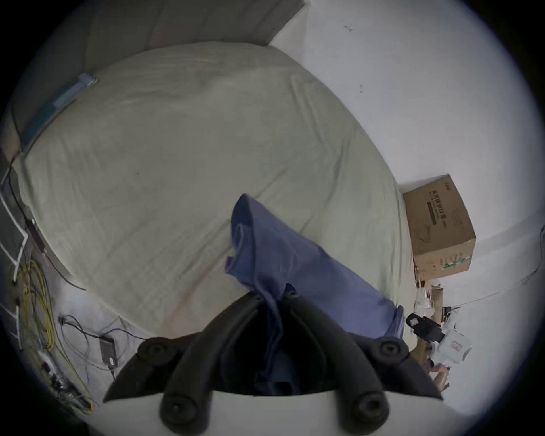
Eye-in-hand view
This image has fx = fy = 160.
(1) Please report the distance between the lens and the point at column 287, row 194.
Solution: 8.9 inches
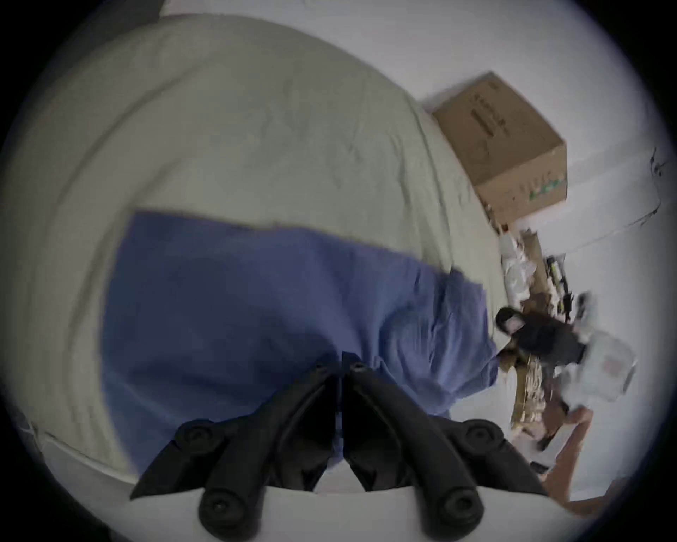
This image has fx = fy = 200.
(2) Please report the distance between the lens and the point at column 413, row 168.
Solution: 12.0 inches
